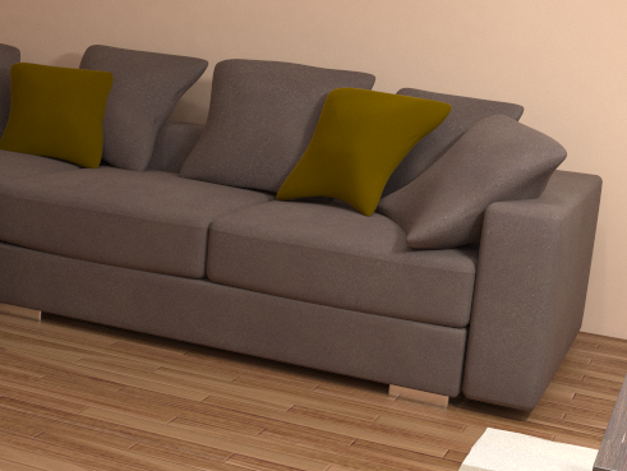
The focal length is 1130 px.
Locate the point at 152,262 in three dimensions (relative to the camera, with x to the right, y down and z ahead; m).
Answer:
(-0.63, 0.10, 4.38)

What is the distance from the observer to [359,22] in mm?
5452

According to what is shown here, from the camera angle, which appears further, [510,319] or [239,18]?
[239,18]

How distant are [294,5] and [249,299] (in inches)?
74.0

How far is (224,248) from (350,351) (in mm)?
615

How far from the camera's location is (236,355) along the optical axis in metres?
4.45

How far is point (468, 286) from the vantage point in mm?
3976

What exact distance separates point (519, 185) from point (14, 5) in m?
3.35

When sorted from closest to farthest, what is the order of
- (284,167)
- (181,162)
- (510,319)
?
(510,319), (284,167), (181,162)

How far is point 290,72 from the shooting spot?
16.7 ft

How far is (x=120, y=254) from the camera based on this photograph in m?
4.42

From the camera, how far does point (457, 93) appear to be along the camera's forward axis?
5343 mm

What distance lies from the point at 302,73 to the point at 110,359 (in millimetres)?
1613

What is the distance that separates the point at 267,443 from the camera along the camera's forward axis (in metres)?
3.59

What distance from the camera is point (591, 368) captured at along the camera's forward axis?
4755mm

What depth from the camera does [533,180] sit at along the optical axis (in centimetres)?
399

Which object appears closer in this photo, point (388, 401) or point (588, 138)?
point (388, 401)

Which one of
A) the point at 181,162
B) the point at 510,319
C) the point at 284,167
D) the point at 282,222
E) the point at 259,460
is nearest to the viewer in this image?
the point at 259,460

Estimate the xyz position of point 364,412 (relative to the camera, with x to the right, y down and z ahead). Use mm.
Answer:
(177, 618, 3960)

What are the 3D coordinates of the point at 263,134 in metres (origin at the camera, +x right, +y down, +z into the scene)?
(-0.22, -0.44, 4.92)

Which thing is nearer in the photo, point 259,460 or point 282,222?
point 259,460

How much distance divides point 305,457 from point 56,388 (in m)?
0.96

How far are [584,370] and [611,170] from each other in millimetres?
985
